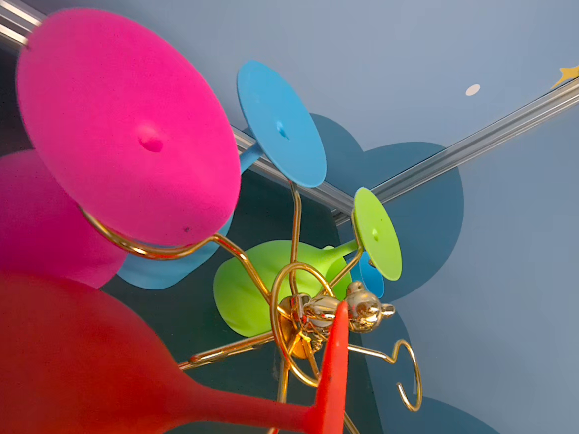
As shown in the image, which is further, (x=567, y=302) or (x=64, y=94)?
(x=567, y=302)

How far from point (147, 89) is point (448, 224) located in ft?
2.56

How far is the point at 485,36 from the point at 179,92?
0.56 metres

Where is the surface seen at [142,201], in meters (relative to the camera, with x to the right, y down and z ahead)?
(-0.048, -0.003, 0.116)

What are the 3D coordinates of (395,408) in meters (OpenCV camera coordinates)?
(0.265, 0.446, 0.758)

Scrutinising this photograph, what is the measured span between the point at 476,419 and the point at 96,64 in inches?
33.01

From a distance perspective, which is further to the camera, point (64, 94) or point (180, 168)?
point (180, 168)

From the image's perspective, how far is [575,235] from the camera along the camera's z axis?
620 mm

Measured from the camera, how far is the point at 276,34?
480 millimetres

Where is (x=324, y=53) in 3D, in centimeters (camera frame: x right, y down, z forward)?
(5.2, -20.9, 51.6)

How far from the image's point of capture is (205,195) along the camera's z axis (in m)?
0.13

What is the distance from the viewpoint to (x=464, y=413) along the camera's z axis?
665 millimetres

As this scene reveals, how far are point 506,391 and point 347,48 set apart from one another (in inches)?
26.53

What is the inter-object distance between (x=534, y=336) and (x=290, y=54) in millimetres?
661

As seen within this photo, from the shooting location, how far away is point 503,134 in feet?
2.39

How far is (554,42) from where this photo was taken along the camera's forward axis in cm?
57.2

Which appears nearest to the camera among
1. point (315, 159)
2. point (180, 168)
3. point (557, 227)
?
point (180, 168)

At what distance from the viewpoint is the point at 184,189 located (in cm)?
12.8

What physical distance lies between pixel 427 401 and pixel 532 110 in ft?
2.05

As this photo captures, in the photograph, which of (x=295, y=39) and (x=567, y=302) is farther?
(x=567, y=302)

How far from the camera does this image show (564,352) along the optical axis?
0.58 metres

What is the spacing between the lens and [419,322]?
77.1 cm

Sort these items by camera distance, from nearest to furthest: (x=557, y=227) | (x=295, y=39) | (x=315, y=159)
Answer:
(x=315, y=159) → (x=295, y=39) → (x=557, y=227)
